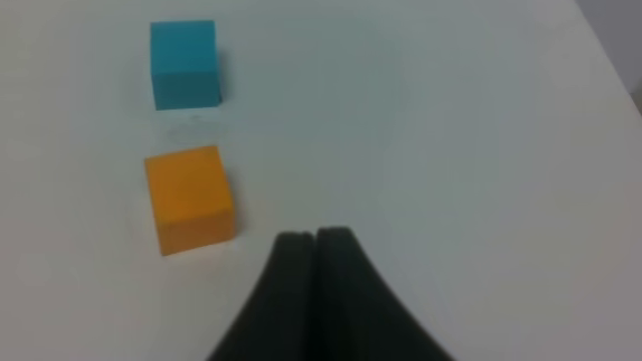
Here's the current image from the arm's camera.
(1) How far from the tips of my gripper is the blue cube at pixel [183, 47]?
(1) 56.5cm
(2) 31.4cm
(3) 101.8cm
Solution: (2)
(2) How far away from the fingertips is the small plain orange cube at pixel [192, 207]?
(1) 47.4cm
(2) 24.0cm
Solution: (2)
